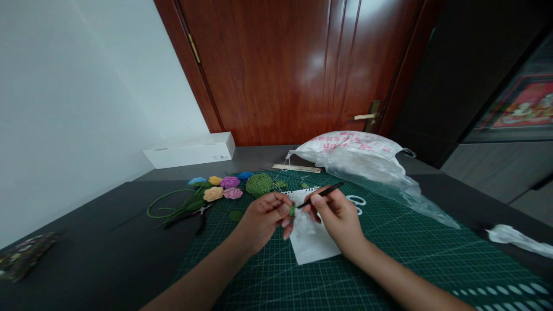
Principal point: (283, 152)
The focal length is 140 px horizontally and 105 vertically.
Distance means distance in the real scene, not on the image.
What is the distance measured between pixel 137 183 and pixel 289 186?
23.84 inches

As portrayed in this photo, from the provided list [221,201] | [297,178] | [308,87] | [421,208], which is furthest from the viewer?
[308,87]

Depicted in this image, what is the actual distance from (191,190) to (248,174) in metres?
0.200

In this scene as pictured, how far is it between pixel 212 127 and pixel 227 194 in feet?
2.007

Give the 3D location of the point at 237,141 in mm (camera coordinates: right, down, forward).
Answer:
(-306, -99, 906)

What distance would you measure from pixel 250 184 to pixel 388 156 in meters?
0.400

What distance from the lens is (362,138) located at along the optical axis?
0.482 metres

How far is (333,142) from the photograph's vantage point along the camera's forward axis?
47.7cm

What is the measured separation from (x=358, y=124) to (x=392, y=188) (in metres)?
0.642

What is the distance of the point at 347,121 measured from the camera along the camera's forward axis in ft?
2.580

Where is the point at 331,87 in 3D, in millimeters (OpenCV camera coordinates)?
(240, -439, 689)

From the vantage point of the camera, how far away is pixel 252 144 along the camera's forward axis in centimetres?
90.9

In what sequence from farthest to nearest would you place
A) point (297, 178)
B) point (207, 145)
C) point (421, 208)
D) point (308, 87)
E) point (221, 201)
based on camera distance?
point (308, 87) → point (207, 145) → point (297, 178) → point (221, 201) → point (421, 208)

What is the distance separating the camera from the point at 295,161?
2.992ft

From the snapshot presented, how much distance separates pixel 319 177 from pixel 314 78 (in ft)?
2.053

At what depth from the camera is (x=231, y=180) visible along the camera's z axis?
448 millimetres

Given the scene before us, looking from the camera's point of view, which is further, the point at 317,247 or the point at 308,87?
the point at 308,87

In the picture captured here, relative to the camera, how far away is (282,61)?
62.6 cm

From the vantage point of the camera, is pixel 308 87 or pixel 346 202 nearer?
pixel 346 202

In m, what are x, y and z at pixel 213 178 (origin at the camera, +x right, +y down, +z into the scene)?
(-0.237, 0.118, 0.467)

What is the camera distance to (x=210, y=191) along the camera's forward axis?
0.417m

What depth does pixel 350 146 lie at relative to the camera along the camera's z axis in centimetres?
41.5

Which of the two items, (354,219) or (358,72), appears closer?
(354,219)
